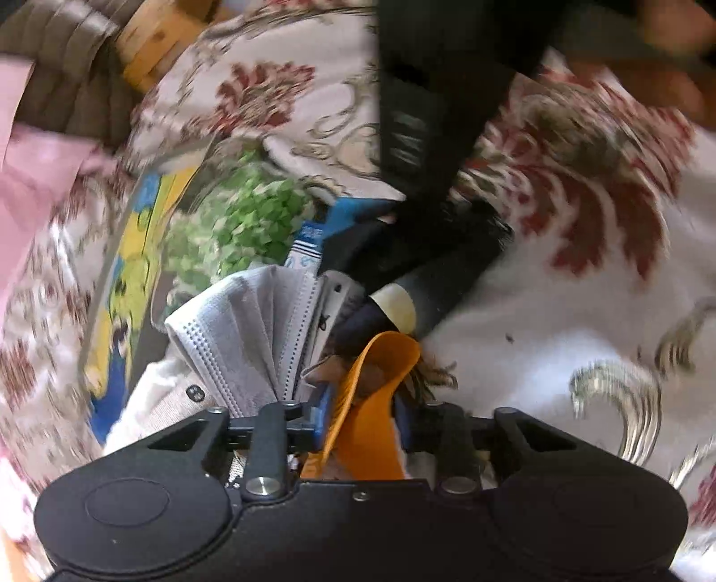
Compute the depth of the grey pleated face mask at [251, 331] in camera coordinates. 15.2 cm
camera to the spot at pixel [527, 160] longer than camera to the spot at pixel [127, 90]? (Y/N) N
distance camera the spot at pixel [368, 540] 4.7 cm
